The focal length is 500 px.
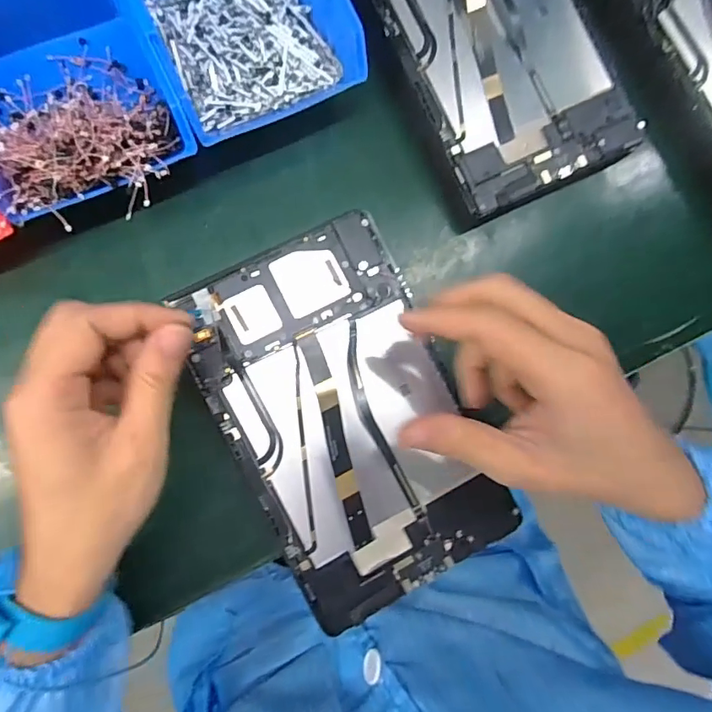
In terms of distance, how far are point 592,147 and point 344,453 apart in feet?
0.930

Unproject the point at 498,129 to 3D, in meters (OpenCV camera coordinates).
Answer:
(0.102, -0.162, 0.357)

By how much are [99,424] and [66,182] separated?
165 millimetres

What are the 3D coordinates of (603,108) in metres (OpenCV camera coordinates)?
(0.182, -0.182, 0.366)

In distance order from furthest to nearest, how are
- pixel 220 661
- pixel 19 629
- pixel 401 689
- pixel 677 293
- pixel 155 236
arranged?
pixel 220 661
pixel 677 293
pixel 155 236
pixel 401 689
pixel 19 629

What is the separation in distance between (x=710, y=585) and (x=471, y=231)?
27.7 centimetres

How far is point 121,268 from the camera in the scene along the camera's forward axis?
34.3cm

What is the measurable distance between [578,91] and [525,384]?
265 millimetres

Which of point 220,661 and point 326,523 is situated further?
point 220,661

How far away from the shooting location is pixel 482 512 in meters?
0.336

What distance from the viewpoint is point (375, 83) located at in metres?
0.361

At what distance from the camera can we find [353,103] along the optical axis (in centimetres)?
36.4

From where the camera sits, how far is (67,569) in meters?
0.226

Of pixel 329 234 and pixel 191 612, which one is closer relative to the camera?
pixel 329 234

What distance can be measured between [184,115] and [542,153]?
24.4 centimetres

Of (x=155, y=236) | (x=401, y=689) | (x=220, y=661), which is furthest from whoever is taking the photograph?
(x=220, y=661)

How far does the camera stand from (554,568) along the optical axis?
52.2 cm

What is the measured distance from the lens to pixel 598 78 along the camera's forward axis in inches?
14.52

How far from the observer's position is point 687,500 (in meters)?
0.263

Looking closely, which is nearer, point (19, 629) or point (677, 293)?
point (19, 629)

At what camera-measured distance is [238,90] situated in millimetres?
345

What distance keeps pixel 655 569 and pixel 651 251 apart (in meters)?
0.236

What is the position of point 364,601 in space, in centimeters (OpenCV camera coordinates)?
(0.5, 15.7, 31.9)
